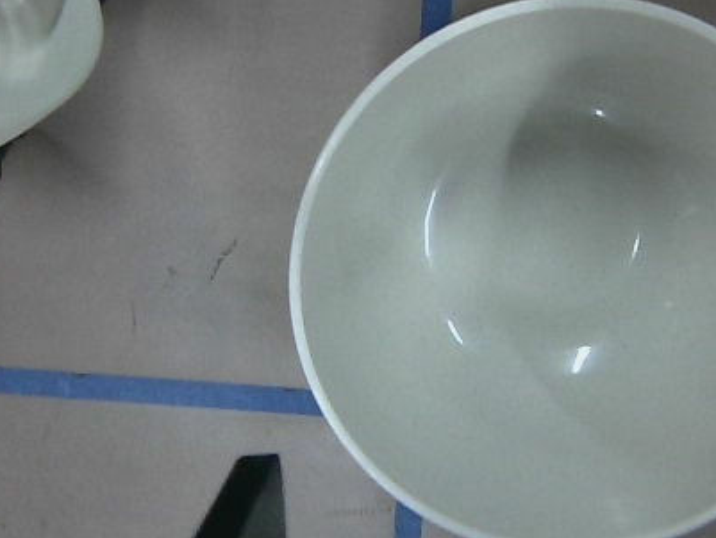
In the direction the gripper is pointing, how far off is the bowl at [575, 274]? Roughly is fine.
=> approx. 0.12 m
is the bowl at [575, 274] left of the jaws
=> nope
